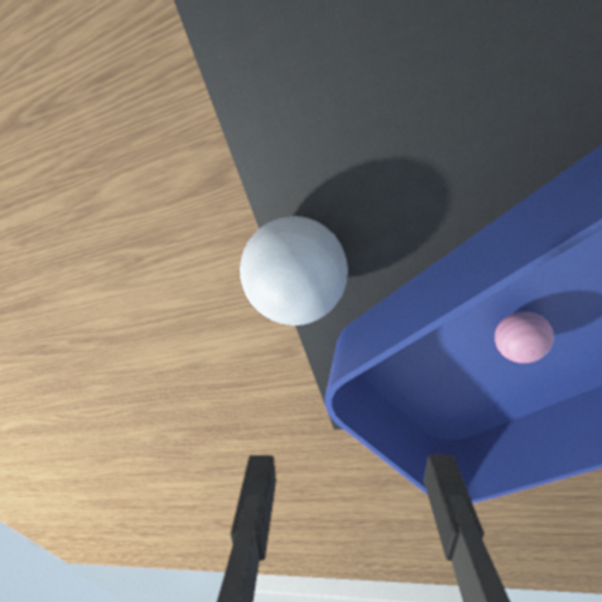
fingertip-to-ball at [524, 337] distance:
15 cm
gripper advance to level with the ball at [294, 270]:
8 cm
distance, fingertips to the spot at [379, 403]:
17 cm
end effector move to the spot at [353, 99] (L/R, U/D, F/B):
Right 0 cm; up 14 cm; forward 13 cm
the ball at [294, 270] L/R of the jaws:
Left
